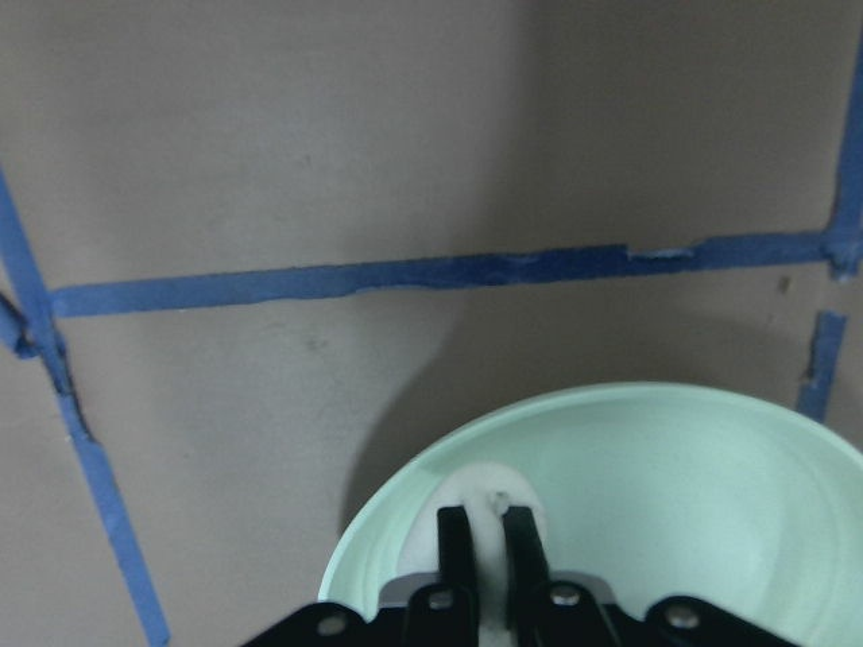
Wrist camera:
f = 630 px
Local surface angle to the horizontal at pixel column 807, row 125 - 0 deg
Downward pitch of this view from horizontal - 66 deg
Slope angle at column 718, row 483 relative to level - 12 deg
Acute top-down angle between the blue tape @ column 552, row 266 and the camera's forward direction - 85 deg
